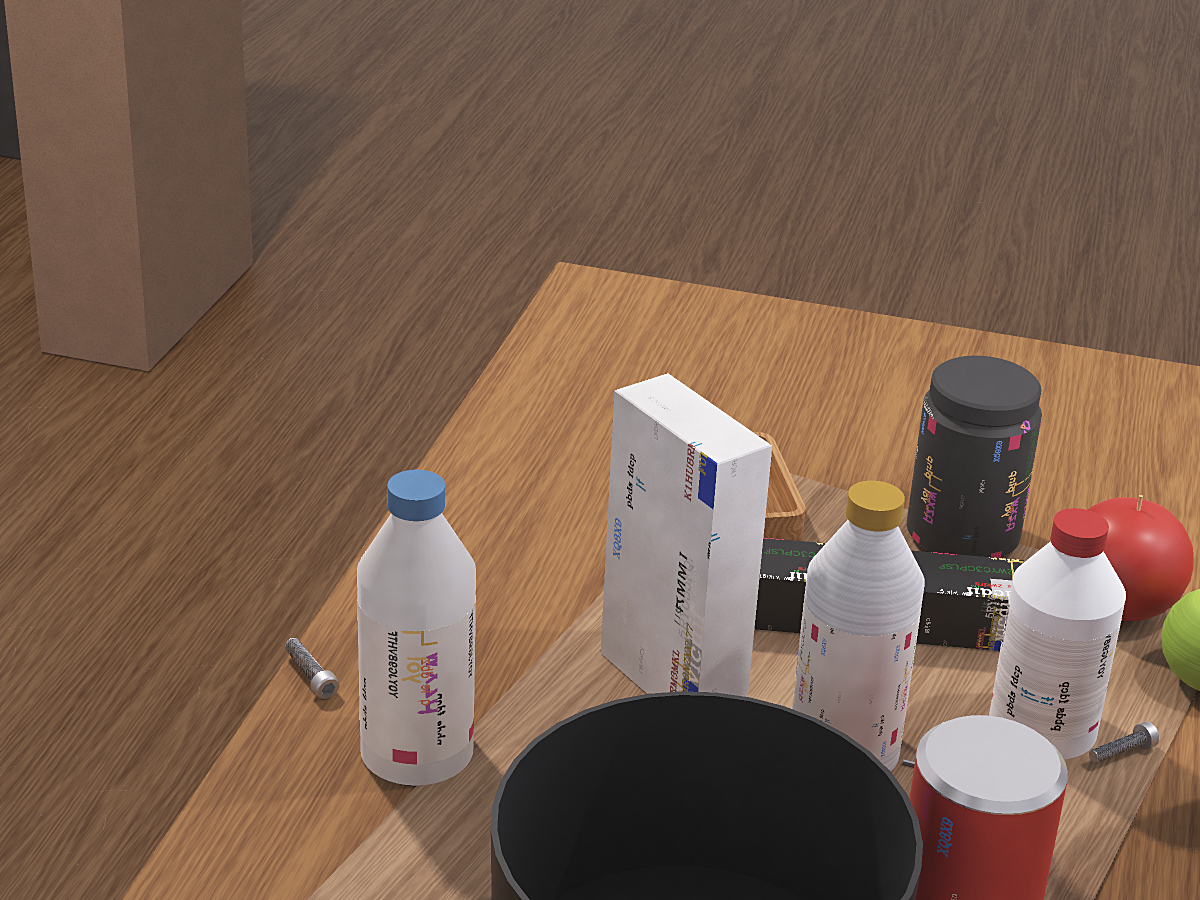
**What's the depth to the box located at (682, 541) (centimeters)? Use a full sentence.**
The z-distance from the camera to the box located at (682, 541) is 119 centimetres.

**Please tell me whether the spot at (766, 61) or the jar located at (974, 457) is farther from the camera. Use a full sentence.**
Of the spot at (766, 61) and the jar located at (974, 457), the one farther from the camera is the spot at (766, 61).

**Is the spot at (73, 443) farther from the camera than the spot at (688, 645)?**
yes

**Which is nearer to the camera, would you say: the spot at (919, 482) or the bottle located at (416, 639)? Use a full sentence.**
Of the spot at (919, 482) and the bottle located at (416, 639), the camera is closer to the bottle located at (416, 639).

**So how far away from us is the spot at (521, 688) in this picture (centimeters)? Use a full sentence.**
In this image, the depth of the spot at (521, 688) is roughly 126 centimetres.

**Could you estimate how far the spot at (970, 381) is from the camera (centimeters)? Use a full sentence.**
From the viewpoint of this photo, the spot at (970, 381) is 136 centimetres away.

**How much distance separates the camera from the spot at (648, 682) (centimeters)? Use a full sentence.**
The distance from the camera to the spot at (648, 682) is 126 centimetres.

